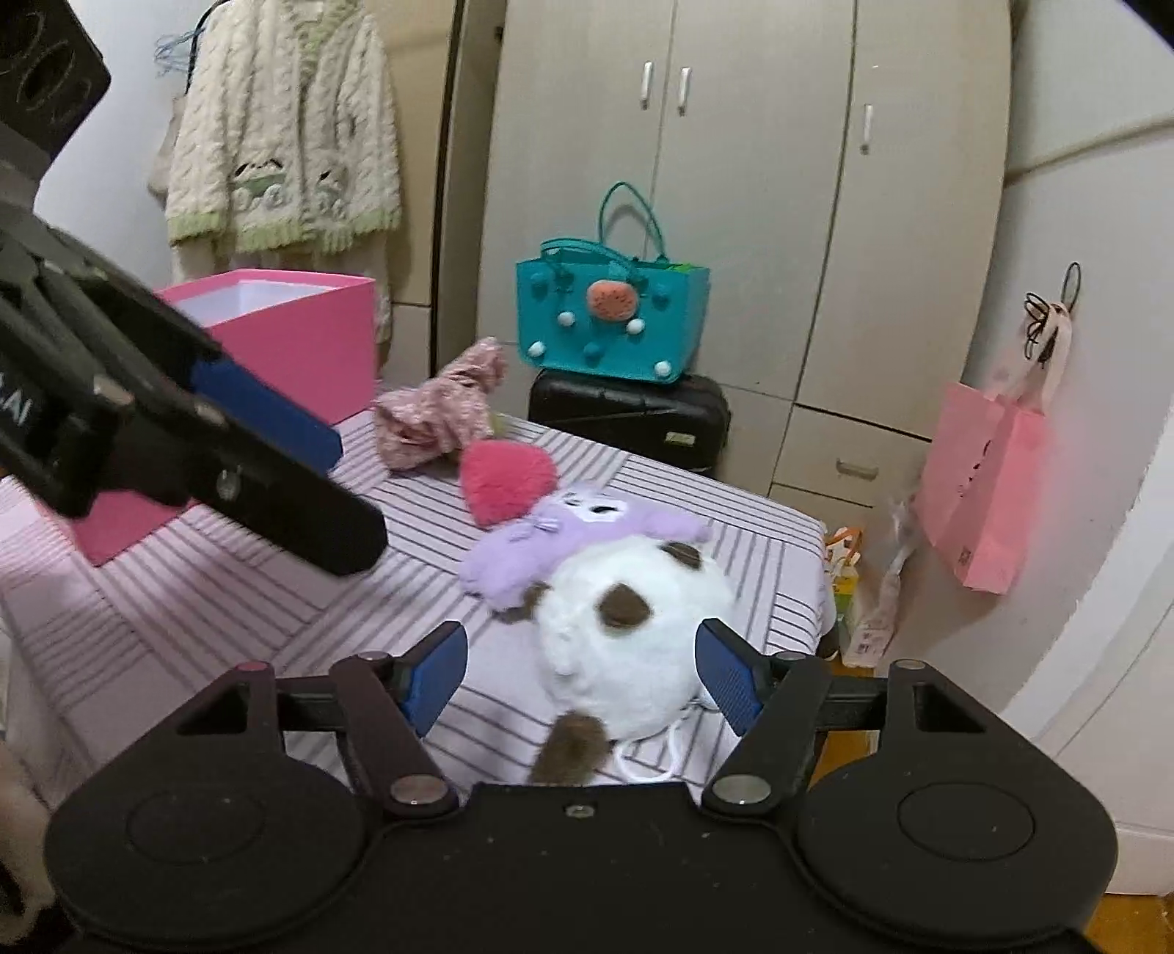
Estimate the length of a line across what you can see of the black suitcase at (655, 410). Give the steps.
Actual span ≈ 35.2 cm
Endpoints: (539, 374), (727, 433)
Apparent span = √((727 - 539)² + (433 - 374)²) = 197 px
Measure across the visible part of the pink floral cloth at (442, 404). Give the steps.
Actual span ≈ 4.7 cm
Endpoints: (429, 380), (465, 446)
Apparent span = √((465 - 429)² + (446 - 380)²) = 75 px
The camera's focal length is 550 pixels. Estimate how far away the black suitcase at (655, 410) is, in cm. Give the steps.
Depth = focal length × actual span / apparent span = 550 × 35.2 / 197 = 98.3 cm
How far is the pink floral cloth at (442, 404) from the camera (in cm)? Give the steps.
Depth = focal length × actual span / apparent span = 550 × 4.7 / 75 = 34.5 cm
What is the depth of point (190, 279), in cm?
82.6
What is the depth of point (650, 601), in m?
0.182
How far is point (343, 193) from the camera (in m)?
1.003
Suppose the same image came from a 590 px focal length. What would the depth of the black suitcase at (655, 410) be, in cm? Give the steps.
Depth = focal length × actual span / apparent span = 590 × 35.2 / 197 = 105.4 cm
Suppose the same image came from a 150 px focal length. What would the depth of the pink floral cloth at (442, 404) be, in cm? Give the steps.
Depth = focal length × actual span / apparent span = 150 × 4.7 / 75 = 9.4 cm
